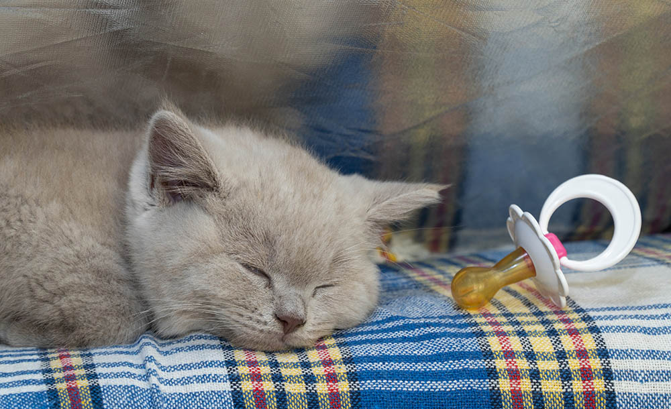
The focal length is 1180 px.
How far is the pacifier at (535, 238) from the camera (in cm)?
44.7
